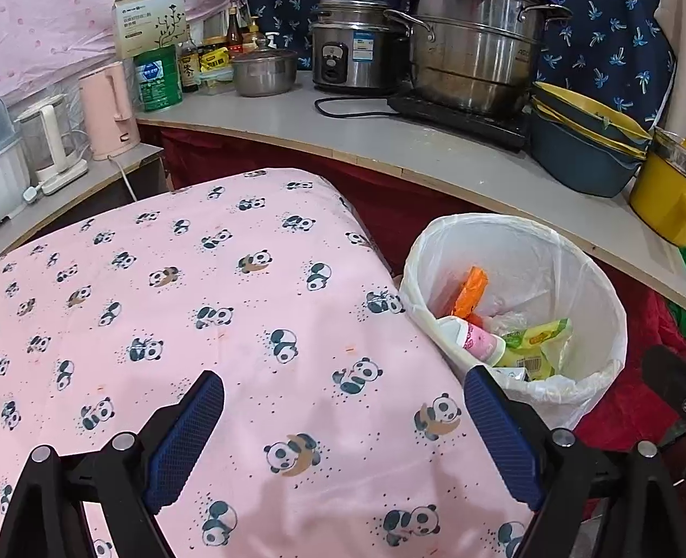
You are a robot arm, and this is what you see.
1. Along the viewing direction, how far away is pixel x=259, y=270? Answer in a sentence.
From where the picture was taken, pixel x=259, y=270 is about 327 mm away.
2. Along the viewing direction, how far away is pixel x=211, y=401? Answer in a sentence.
From where the picture was taken, pixel x=211, y=401 is about 100 mm away.
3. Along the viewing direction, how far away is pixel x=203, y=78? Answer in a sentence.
From where the picture was taken, pixel x=203, y=78 is about 777 mm away.
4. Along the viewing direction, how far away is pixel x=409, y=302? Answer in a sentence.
From where the picture was taken, pixel x=409, y=302 is about 281 mm away.
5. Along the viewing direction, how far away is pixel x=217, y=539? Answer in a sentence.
From where the picture was taken, pixel x=217, y=539 is about 150 mm away.
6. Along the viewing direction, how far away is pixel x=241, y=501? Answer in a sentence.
From where the picture was taken, pixel x=241, y=501 is about 172 mm away.
